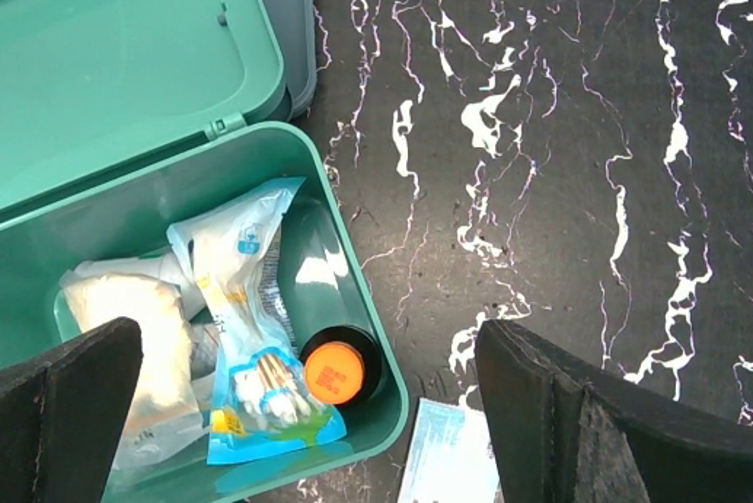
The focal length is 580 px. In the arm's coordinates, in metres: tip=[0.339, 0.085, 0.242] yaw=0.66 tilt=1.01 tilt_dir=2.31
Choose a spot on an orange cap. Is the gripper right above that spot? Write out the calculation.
Orange cap: pixel (332, 366)
Going straight down, the gripper lands at: (352, 332)
Error right in the image ~ -0.008 m
Error up in the image ~ -0.017 m
Image right, in the arm's axes = (cos(yaw), sin(yaw)) = (cos(0.66), sin(0.66)) = (0.790, 0.613)
Image up, in the arm's axes = (-sin(yaw), cos(yaw)) = (-0.613, 0.790)
Move = error right * image right + error up * image up = -0.008 * (0.790, 0.613) + (-0.017) * (-0.613, 0.790) = (0.004, -0.018) m
New position = tip + move = (0.339, 0.085) + (0.004, -0.018) = (0.343, 0.067) m
Length of the move = sqrt(0.004**2 + (-0.018)**2) = 0.018 m
Lined up (within 0.02 m)? 0.018 < 0.02, so yes
